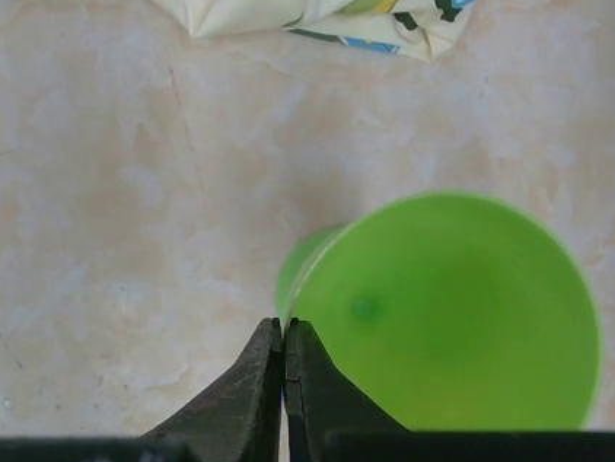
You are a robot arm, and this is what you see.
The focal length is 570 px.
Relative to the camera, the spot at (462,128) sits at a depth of 31.6 centimetres.
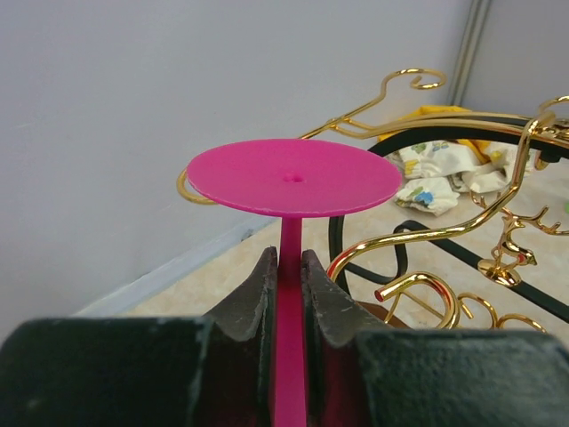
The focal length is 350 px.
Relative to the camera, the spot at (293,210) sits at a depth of 9.9 centimetres.
